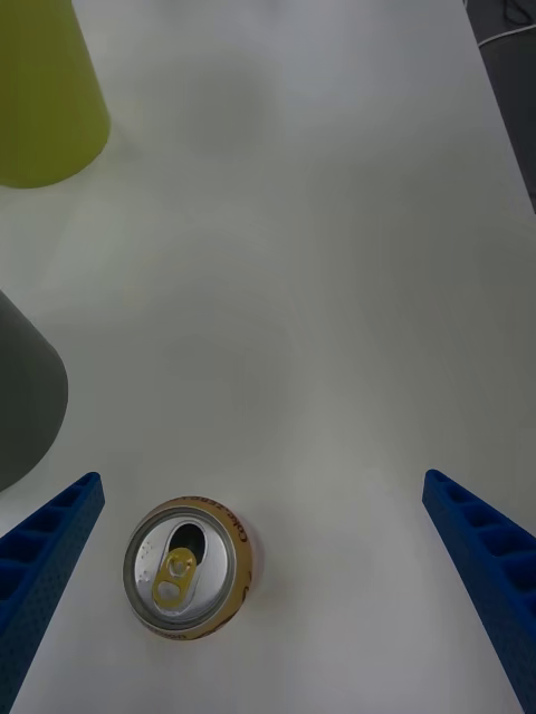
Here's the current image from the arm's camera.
**Can you tell if the spot at (x=458, y=655) is more than 39 centimetres away from the camera?**
no

**Depth check: which is nearer the camera, the spot at (x=154, y=154) or the spot at (x=251, y=482)?**
the spot at (x=251, y=482)

**does the spot at (x=192, y=367) sit further than 20 centimetres away from the lens**
yes

**How far back from the lens is the spot at (x=493, y=243) (centimetres)?**
41.9 centimetres

**Find the depth of the spot at (x=376, y=531). Use centimetres.**
32.2 centimetres

**I'd like the distance from the camera to the spot at (x=136, y=66). Use centimetres.**
54.5 centimetres

**What distance separates the spot at (x=136, y=66) from the spot at (x=376, y=531) (centimetres)?**
59.5 centimetres

